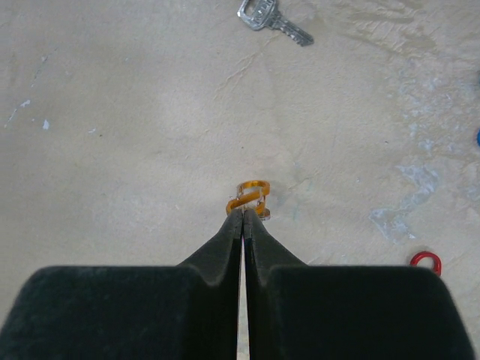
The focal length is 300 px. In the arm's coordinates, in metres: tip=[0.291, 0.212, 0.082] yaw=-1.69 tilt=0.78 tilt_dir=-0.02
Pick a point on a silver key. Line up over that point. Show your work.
Silver key: at (271, 19)
Spot straight below the gripper: (249, 200)
Error right in the image ≈ 0.014 m
Error up in the image ≈ 0.119 m
Image right, in the arm's axes = (cos(yaw), sin(yaw)) = (cos(-1.69), sin(-1.69)) = (-0.119, -0.993)
Image up, in the arm's axes = (-sin(yaw), cos(yaw)) = (0.993, -0.119)
Move = error right × image right + error up × image up = 0.014 × (-0.119, -0.993) + 0.119 × (0.993, -0.119) = (0.117, -0.028) m
New position = tip + move = (0.291, 0.212) + (0.117, -0.028) = (0.408, 0.184) m
Distance to move = √(0.117² + (-0.028)²) = 0.120 m
Lined up already (within 0.02 m)? 0.120 ≥ 0.02, so no
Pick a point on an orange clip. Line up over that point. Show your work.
Orange clip: at (247, 198)
Spot straight below the gripper: (249, 200)
Error right in the image ≈ -0.001 m
Error up in the image ≈ 0.002 m
Image right, in the arm's axes = (cos(yaw), sin(yaw)) = (cos(-1.69), sin(-1.69)) = (-0.119, -0.993)
Image up, in the arm's axes = (-sin(yaw), cos(yaw)) = (0.993, -0.119)
Move = error right × image right + error up × image up = -0.001 × (-0.119, -0.993) + 0.002 × (0.993, -0.119) = (0.002, 0.001) m
New position = tip + move = (0.291, 0.212) + (0.002, 0.001) = (0.293, 0.213) m
Distance to move = √(0.002² + 0.001²) = 0.002 m
Lined up already (within 0.02 m)? 0.002 < 0.02, so yes
